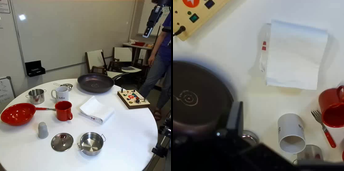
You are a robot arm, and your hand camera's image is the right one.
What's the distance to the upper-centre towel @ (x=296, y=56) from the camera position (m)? 0.597
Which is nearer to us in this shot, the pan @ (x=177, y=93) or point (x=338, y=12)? point (x=338, y=12)
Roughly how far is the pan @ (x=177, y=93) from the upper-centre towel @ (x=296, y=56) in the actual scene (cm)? 38.8
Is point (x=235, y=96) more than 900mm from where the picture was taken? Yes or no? No.
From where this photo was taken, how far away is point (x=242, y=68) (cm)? 65.5
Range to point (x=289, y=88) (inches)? 26.9
